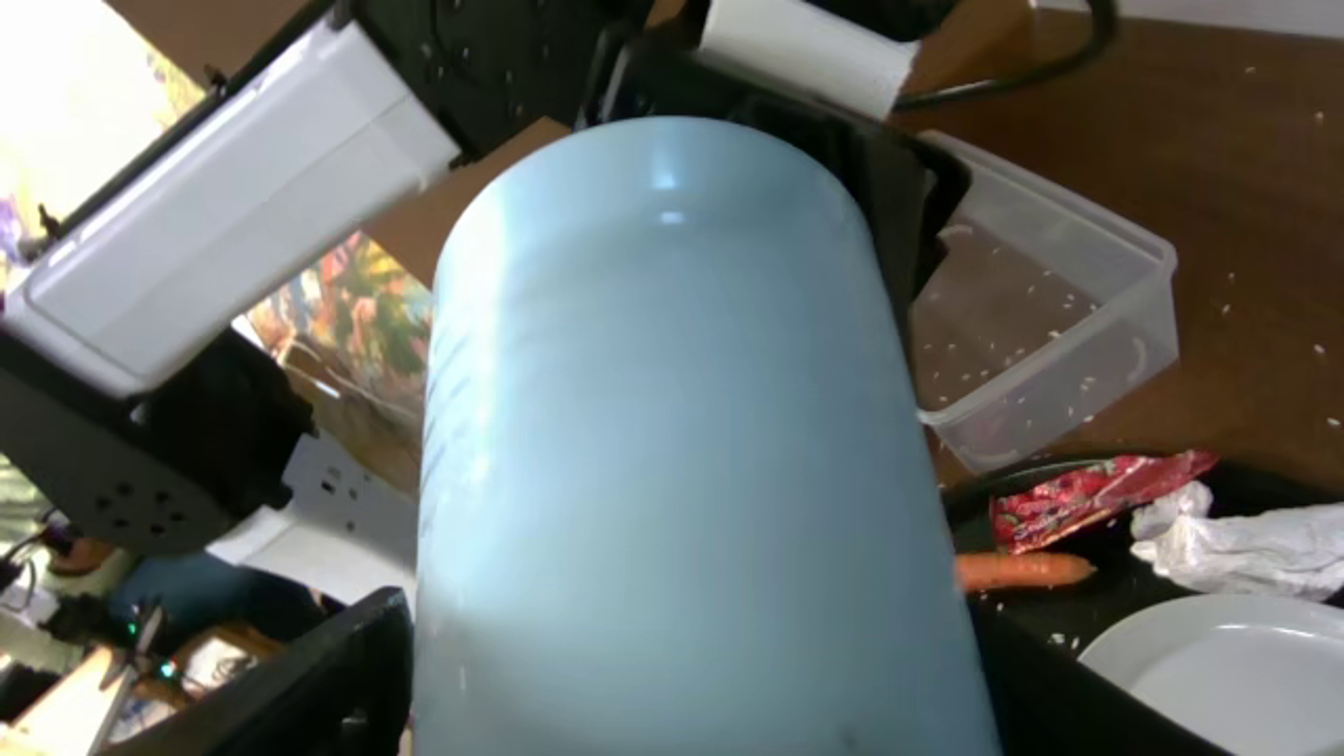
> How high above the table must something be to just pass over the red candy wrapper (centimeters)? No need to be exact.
4cm.
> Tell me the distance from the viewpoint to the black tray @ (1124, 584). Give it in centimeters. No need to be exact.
40cm.
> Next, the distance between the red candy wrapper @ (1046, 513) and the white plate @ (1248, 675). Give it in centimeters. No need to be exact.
13cm.
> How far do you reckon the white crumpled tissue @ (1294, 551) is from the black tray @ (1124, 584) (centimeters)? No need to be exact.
8cm.
